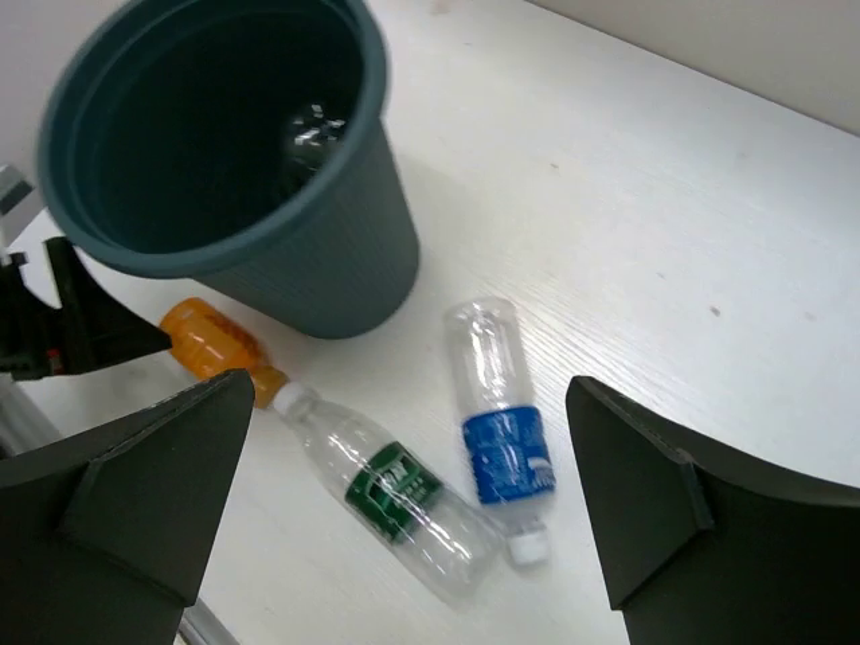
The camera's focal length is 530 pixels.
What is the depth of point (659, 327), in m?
0.466
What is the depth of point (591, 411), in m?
0.129
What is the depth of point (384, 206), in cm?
37.7
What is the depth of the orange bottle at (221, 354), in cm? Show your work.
True span ≈ 13.2 cm
Edges: (167, 313), (274, 394)
Span in pixels = √((274 - 167)² + (394 - 313)²) = 134 px
Depth = focal length × true span / span in pixels = 530 × 13.2 / 134 = 52.2 cm
